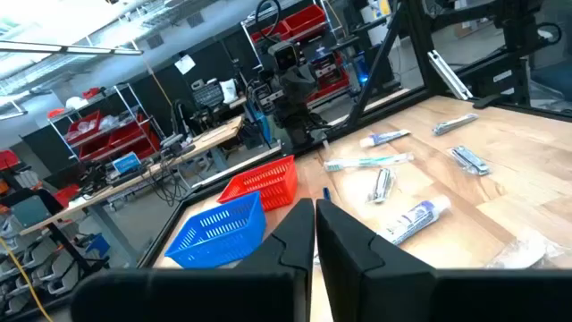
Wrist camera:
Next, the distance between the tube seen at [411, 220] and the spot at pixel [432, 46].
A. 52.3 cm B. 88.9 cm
A. 52.3 cm
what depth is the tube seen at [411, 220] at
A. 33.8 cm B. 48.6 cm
A. 33.8 cm
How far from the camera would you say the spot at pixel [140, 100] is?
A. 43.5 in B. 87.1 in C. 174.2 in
C. 174.2 in
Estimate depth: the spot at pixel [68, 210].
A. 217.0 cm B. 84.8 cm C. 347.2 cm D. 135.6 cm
A. 217.0 cm
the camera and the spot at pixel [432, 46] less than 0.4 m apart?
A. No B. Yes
A. No
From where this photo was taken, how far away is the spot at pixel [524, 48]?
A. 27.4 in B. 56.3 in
A. 27.4 in
